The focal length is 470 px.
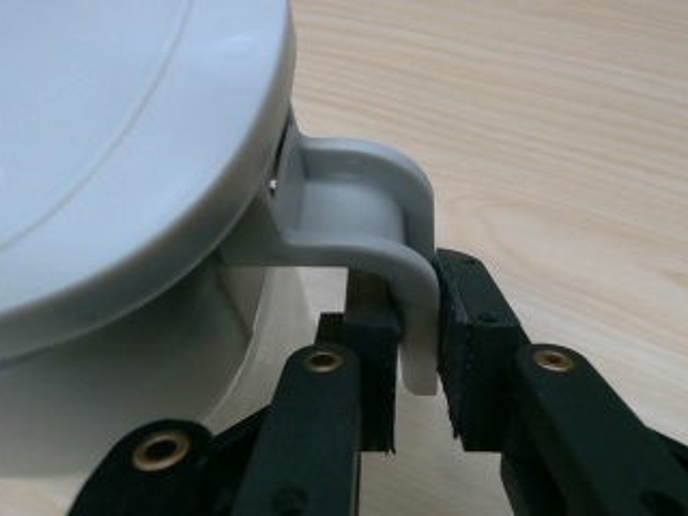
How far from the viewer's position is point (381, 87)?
0.761 feet

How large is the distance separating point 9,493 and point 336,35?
24.5 cm

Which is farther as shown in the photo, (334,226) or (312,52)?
(312,52)

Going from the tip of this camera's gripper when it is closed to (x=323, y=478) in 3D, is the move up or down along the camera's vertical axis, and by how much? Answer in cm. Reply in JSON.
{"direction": "down", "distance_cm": 1.7}

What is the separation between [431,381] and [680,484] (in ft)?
0.202

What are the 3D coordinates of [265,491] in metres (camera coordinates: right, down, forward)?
(-0.008, 0.024, 0.049)

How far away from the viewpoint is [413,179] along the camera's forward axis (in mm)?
90

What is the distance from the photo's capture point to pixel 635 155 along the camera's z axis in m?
0.194

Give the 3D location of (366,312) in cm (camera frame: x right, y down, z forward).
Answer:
(0.4, 0.9, 8.1)

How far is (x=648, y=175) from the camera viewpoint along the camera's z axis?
0.187m

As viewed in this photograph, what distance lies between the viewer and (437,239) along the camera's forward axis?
17.8cm

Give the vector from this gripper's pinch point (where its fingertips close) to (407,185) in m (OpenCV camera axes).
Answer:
(-0.003, -0.020, -0.021)

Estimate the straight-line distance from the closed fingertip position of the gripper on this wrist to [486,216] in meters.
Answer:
0.085

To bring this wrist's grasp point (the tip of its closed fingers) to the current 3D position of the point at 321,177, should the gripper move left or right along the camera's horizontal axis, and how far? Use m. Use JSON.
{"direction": "left", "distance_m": 0.020}

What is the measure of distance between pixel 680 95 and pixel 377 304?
21.9 centimetres

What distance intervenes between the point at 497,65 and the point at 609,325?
147mm

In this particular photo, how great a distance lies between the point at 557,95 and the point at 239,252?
20.1 centimetres

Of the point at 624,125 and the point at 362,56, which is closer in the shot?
the point at 624,125

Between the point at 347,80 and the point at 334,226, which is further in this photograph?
the point at 347,80

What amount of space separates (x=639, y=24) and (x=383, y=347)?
10.70 inches

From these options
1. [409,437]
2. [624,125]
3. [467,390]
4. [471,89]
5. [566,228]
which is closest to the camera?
[467,390]

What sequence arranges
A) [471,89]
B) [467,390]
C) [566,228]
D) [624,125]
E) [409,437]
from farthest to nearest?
[471,89] > [624,125] > [566,228] > [409,437] > [467,390]

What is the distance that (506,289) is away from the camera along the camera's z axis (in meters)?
0.164

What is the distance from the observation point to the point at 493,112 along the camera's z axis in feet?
0.706

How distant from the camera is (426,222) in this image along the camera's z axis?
0.096 meters

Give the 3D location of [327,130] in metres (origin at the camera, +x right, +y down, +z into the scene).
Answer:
(-0.007, -0.059, 0.217)

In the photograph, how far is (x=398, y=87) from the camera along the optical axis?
231mm
